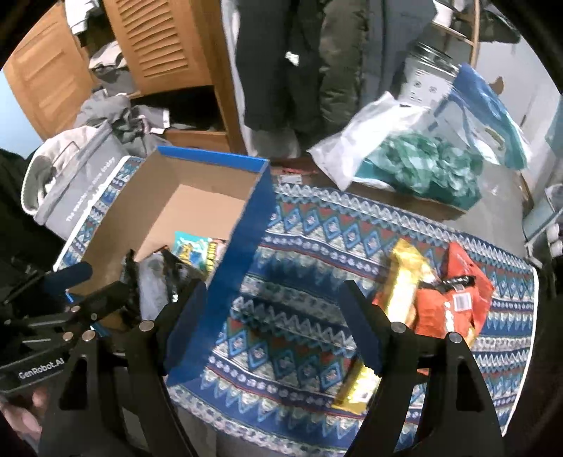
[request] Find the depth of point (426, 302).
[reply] Somewhere near 0.210 m.
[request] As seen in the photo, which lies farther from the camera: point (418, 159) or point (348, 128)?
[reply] Point (348, 128) is deeper.
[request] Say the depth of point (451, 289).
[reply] 0.200 m from the camera.
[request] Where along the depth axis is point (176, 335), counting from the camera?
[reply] I'd say 0.072 m.
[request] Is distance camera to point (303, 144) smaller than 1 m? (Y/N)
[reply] Y
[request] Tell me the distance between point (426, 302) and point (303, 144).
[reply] roughly 0.722 m
